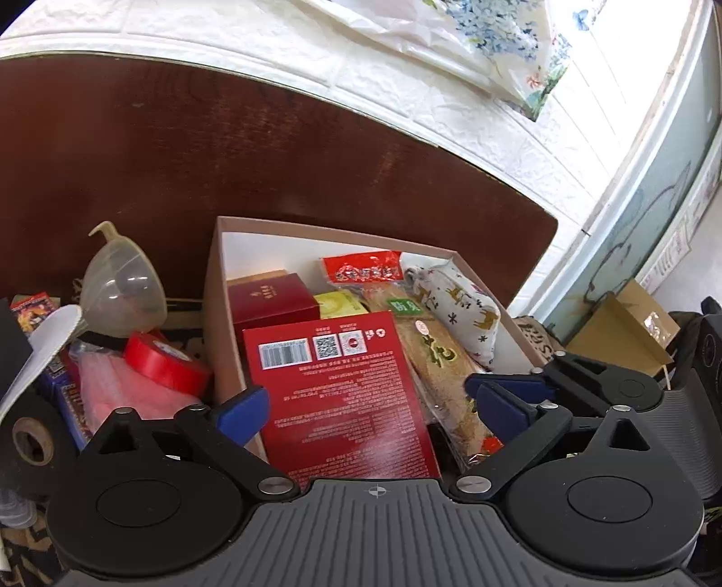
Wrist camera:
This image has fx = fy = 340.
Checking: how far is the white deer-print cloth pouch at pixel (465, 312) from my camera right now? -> 0.332 m
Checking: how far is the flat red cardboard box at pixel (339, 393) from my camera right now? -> 0.197 m
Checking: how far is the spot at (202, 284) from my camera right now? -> 0.313 m
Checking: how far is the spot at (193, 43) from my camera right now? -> 0.177 m
